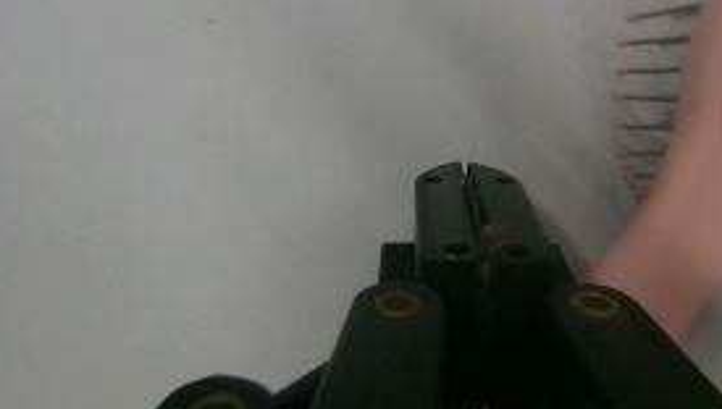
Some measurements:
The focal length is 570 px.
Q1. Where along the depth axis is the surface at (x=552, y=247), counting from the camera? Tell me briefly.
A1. Along the camera's viewing axis, the surface at (x=552, y=247) is 7.5 centimeters out.

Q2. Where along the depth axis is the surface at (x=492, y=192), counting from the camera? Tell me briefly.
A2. Along the camera's viewing axis, the surface at (x=492, y=192) is 8.7 centimeters out.

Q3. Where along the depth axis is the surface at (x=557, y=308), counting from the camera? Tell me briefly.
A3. Along the camera's viewing axis, the surface at (x=557, y=308) is 6.9 centimeters out.

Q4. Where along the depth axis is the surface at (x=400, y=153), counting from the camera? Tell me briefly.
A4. Along the camera's viewing axis, the surface at (x=400, y=153) is 11.9 centimeters out.

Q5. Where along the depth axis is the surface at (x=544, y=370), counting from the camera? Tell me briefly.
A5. Along the camera's viewing axis, the surface at (x=544, y=370) is 7.3 centimeters out.

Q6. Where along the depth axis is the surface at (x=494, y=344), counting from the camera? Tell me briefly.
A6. Along the camera's viewing axis, the surface at (x=494, y=344) is 7.6 centimeters out.

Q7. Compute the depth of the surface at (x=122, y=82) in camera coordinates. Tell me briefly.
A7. In this image, the depth of the surface at (x=122, y=82) is roughly 12.8 centimeters.

